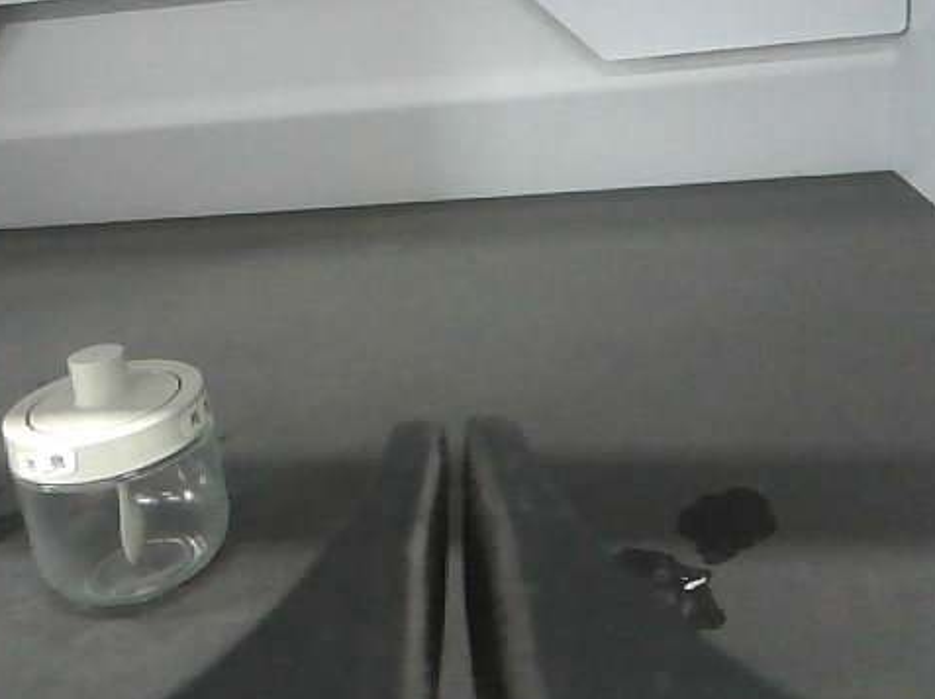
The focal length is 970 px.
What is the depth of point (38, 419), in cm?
39.4
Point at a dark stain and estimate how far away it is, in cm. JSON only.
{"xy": [726, 523], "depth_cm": 41.6}
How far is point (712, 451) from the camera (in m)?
0.474
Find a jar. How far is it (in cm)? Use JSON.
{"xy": [116, 465], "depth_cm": 37.6}
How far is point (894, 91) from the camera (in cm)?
89.5
